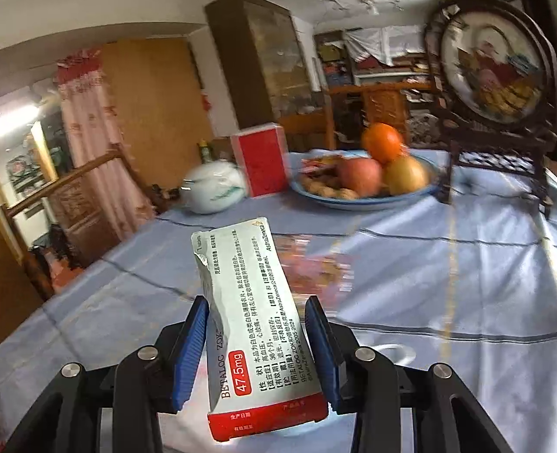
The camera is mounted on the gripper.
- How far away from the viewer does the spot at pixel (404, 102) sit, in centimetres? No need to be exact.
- about 100 centimetres
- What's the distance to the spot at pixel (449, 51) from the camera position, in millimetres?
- about 312 millimetres
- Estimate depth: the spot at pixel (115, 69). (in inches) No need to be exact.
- about 60 inches
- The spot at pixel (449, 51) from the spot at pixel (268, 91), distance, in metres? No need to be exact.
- about 2.13 metres
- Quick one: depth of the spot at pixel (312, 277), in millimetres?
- about 276 millimetres
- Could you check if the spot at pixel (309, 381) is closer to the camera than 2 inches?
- no
